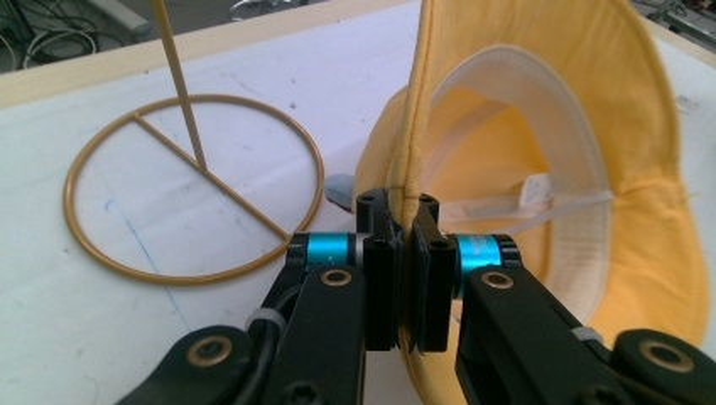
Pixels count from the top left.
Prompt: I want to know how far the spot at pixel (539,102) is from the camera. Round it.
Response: Seen from the camera, the spot at pixel (539,102) lies at a depth of 21 cm.

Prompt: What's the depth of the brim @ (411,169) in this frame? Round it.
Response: Seen from the camera, the brim @ (411,169) lies at a depth of 10 cm.

